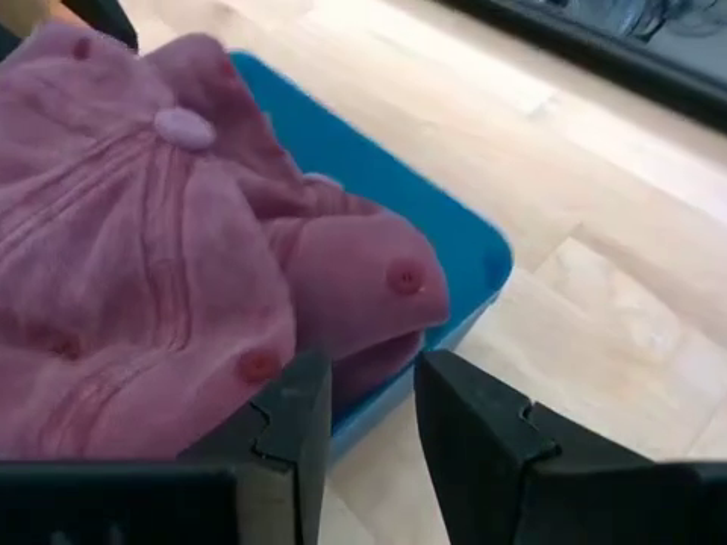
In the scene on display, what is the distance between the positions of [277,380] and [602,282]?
0.695 feet

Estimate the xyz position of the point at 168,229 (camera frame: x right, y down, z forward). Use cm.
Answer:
(-5.0, -1.1, 12.2)

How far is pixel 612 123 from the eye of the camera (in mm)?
310

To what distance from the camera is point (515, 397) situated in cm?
8.0

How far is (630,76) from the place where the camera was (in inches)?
12.57

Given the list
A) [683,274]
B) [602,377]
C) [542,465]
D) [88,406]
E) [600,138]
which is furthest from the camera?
[600,138]

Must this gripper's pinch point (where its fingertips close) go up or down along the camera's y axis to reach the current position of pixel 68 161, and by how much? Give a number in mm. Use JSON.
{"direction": "up", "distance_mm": 51}

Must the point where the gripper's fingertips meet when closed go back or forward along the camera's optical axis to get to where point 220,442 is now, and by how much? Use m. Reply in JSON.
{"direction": "back", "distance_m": 0.048}

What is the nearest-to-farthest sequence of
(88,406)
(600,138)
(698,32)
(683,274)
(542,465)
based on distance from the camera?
(542,465) → (88,406) → (683,274) → (600,138) → (698,32)

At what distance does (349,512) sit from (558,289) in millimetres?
143

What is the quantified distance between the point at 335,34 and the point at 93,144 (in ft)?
0.91

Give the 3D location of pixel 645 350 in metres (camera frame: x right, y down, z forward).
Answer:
(0.126, 0.035, 0.230)

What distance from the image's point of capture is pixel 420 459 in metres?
0.20

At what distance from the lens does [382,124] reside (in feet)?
1.02

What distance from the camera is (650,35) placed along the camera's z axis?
1664mm

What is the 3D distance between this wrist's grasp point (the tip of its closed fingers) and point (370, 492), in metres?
0.11

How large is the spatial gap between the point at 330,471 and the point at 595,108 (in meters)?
0.27

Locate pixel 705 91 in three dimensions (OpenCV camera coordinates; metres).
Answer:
(0.198, -0.105, 0.302)

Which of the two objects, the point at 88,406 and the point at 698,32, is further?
the point at 698,32

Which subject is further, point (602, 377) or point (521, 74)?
point (521, 74)

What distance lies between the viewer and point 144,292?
0.12 m

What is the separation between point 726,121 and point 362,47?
229 mm

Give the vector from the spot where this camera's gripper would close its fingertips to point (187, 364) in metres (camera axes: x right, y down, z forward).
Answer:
(-0.044, 0.003, 0.006)

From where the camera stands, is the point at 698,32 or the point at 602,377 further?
the point at 698,32

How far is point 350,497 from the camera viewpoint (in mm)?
193

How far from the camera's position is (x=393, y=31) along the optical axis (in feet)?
1.20

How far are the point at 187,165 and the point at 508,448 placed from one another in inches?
4.18
